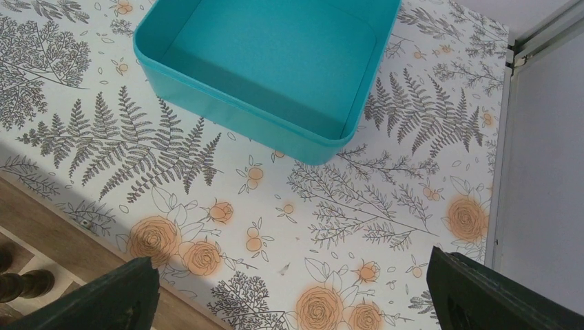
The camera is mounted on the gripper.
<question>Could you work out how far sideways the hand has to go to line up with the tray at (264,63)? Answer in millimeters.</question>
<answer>left by 37 mm</answer>
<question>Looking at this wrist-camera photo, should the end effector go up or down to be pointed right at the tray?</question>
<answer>up</answer>
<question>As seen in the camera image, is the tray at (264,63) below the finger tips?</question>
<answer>no</answer>
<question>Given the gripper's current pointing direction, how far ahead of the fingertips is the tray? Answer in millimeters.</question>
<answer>around 237 mm</answer>
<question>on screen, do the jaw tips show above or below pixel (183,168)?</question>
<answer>below</answer>
